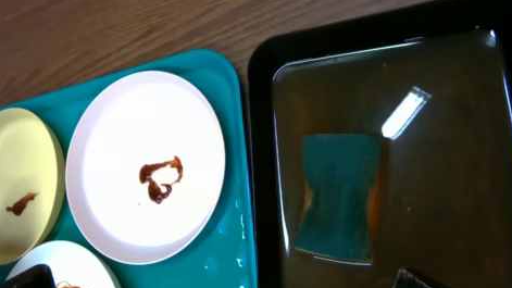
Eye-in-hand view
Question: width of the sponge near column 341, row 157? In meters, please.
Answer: Approximately 0.051 m

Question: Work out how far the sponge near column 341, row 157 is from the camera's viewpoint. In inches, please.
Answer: Approximately 10.0 in

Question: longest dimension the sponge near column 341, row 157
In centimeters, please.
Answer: Approximately 9.0 cm

